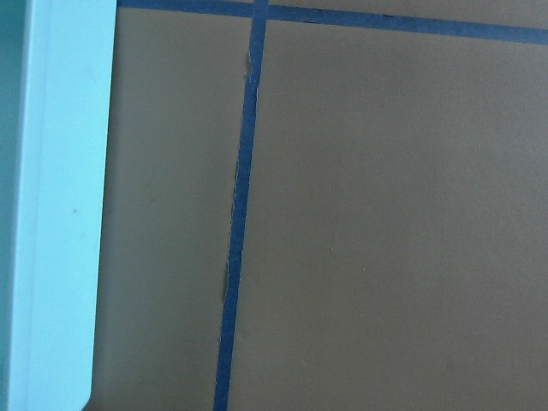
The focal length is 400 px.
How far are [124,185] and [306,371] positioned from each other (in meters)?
0.192

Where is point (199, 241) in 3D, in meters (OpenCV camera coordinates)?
(-0.055, 0.028, 0.291)

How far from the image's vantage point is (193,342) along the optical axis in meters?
0.295

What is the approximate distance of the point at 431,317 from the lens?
0.952ft

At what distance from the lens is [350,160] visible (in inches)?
11.27

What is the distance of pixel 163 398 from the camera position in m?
0.297

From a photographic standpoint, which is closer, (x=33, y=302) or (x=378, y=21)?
(x=33, y=302)

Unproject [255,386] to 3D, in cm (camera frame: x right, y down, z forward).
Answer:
(-1.4, 13.7, 29.5)

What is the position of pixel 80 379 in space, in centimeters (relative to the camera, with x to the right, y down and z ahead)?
(-13.2, 12.0, 26.8)

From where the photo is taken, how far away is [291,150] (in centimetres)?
28.7

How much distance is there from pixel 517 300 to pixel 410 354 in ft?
0.286

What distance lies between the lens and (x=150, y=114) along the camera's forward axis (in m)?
0.288

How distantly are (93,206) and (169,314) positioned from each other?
0.314 feet

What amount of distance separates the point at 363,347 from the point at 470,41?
0.767 feet

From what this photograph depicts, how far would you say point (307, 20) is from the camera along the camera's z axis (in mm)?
282

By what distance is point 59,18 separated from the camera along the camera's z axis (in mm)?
194

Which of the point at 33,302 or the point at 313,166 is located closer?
the point at 33,302

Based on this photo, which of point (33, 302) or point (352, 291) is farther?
point (352, 291)

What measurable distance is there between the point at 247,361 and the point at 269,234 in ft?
0.318

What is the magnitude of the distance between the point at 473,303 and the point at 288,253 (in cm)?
14.0

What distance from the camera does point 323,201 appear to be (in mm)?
288
